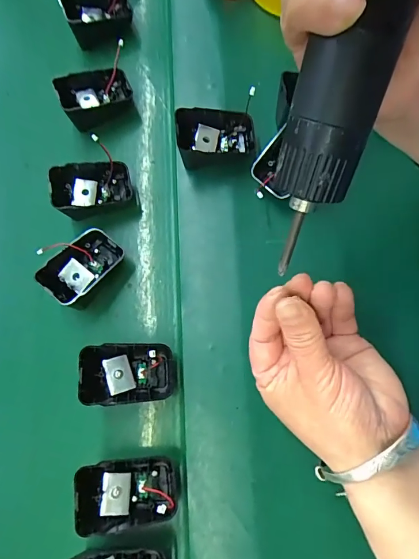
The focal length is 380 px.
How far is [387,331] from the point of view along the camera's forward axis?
1.111 feet

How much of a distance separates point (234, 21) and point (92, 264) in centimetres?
28.3

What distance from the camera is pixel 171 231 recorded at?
0.35 meters

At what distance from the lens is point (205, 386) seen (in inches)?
11.95

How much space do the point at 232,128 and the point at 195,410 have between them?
9.60 inches

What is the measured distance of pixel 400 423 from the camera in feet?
0.68

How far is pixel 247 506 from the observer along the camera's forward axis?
281mm

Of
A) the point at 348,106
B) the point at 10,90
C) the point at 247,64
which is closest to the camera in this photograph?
the point at 348,106

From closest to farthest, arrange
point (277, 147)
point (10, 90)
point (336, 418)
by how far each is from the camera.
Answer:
point (336, 418) < point (277, 147) < point (10, 90)

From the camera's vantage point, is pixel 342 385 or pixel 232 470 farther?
pixel 232 470

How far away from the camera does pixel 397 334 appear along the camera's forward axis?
1.100ft

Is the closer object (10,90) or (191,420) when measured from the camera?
(191,420)

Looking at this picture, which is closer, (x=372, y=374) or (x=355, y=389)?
(x=355, y=389)

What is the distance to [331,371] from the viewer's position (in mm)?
204

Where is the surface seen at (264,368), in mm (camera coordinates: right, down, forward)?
(33, 53, 228)

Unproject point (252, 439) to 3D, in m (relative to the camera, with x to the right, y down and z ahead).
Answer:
(0.033, 0.123, 0.294)

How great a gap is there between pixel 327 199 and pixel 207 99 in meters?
0.26

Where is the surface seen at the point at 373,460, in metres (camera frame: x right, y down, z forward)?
(0.085, 0.093, 0.198)

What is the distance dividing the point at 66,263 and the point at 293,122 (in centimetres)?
23.7

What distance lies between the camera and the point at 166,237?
354 mm

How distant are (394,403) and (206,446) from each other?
0.470 feet

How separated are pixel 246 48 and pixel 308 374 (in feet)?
1.11

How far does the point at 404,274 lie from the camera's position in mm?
329
